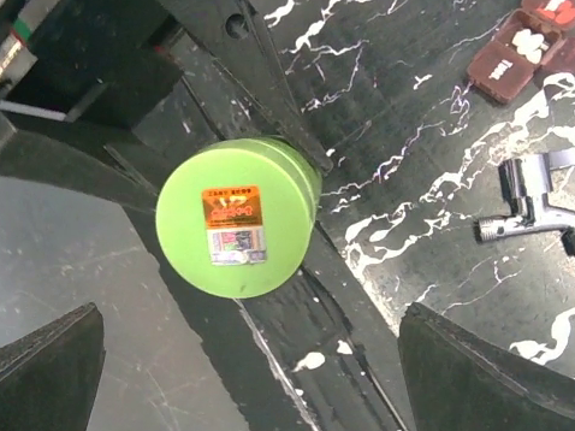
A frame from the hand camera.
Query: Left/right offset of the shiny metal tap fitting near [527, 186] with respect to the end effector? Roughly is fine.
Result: Approximately 19 cm right.
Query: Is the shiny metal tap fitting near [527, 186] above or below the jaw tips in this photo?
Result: In the photo, the shiny metal tap fitting near [527, 186] is above the jaw tips.
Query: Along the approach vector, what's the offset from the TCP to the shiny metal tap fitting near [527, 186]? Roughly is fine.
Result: 18 cm from the fingertips.
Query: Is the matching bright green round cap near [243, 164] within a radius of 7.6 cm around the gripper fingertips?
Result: yes
